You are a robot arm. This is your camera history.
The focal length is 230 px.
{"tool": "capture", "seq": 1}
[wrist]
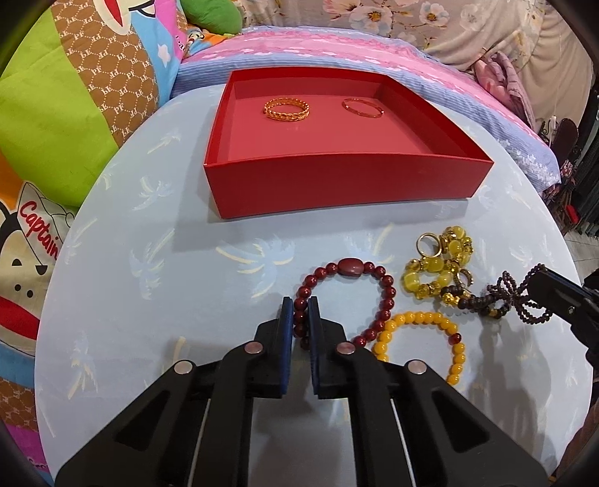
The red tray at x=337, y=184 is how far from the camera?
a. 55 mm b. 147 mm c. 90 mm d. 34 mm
b
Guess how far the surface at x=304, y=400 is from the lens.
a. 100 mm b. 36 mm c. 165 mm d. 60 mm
a
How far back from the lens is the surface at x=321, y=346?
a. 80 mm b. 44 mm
a
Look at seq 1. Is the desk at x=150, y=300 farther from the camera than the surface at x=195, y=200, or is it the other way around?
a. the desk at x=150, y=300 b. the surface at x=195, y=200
b
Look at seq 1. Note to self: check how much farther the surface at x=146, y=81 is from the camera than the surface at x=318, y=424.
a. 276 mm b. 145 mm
b
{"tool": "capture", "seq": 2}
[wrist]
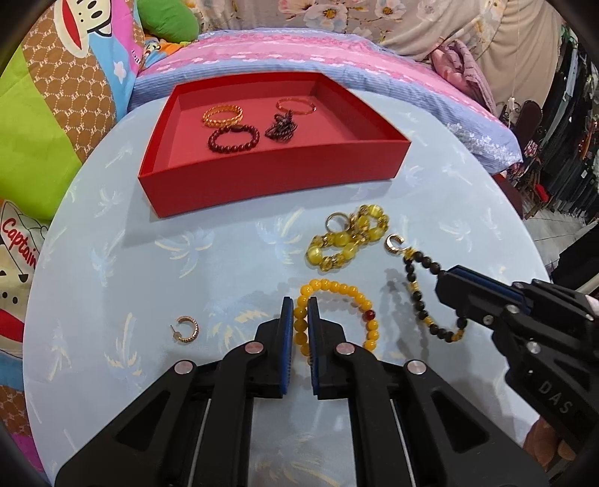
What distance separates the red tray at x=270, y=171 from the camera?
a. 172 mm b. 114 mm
a
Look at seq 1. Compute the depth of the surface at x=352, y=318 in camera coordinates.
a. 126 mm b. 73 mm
a
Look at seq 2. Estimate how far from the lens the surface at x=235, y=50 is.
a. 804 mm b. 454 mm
b
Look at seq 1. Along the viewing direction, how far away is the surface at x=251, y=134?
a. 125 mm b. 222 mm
b
